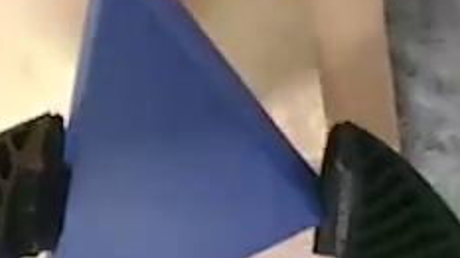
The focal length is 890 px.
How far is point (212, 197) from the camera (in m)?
0.111
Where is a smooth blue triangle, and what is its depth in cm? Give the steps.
Pixel: (188, 178)
Edges: (68, 133), (312, 172)
Size in the image = √((312 − 68)² + (172 − 133)²) = 247 px
True size ≈ 3.1 cm
Distance = focal length × true size / size in the image = 890 × 3.1 / 247 = 11.2 cm
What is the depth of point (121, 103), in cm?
10.7
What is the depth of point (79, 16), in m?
0.134
